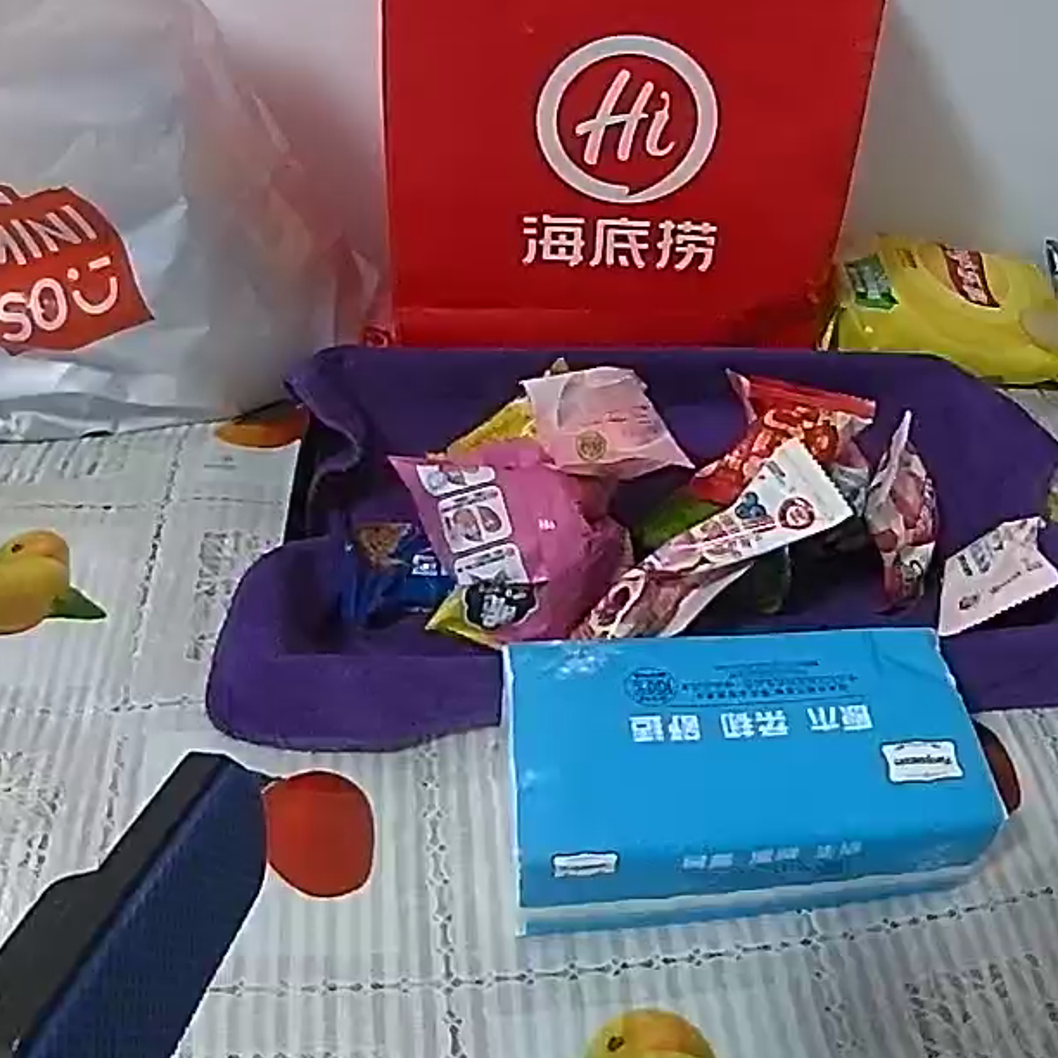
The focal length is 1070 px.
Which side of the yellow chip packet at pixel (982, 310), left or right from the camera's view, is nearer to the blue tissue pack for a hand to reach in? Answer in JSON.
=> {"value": "left"}
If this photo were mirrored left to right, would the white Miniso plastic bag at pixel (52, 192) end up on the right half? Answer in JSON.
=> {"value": "yes"}
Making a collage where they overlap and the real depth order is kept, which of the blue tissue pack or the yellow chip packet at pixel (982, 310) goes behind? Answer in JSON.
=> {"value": "the yellow chip packet"}
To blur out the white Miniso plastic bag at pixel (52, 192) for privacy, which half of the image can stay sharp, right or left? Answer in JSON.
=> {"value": "right"}
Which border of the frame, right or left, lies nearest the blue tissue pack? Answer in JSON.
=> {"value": "right"}
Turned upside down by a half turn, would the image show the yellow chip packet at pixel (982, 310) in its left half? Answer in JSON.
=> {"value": "yes"}
